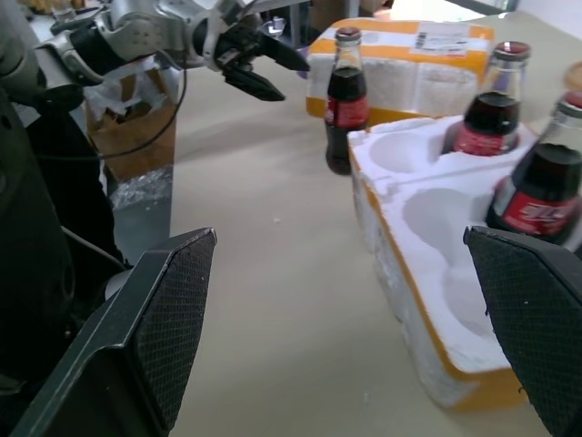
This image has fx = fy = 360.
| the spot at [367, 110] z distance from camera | 0.45 m |
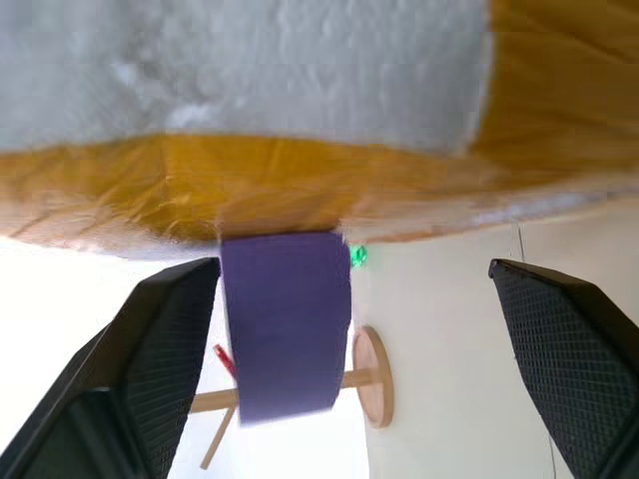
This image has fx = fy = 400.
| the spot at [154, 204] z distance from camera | 0.07 m |
